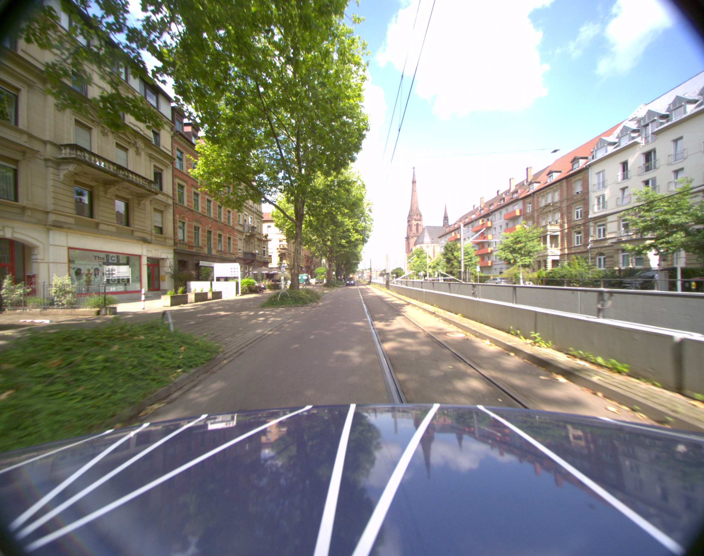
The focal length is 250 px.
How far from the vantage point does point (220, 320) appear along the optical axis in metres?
9.92

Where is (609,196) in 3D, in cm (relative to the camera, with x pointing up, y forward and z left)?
(997, 2934, -3036)

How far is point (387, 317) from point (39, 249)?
17.9m

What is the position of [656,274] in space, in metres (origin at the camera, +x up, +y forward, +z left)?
(0.47, 17.85, -21.87)

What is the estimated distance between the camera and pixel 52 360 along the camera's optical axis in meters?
3.19

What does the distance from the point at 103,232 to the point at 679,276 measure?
4185 cm

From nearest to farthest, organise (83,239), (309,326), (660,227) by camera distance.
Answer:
(309,326)
(83,239)
(660,227)

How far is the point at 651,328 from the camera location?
9566 mm

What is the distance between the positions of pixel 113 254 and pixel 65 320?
898 cm

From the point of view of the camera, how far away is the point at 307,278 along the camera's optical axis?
190 feet

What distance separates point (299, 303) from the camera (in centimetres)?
1431

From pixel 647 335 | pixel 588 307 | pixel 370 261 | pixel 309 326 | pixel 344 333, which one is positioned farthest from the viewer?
pixel 370 261

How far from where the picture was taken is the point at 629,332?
10.4 metres

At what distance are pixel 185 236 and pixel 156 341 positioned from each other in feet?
79.0

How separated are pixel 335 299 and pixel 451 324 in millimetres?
12317

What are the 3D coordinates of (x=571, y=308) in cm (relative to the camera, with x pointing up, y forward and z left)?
(-149, 1308, -1155)

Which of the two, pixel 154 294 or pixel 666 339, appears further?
pixel 154 294

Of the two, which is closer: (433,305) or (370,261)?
(433,305)

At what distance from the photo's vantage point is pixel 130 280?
18.5 metres

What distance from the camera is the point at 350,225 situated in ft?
124

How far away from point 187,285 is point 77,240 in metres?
7.71

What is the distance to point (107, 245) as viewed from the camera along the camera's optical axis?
15.9 m

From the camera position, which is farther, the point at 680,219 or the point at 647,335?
the point at 680,219
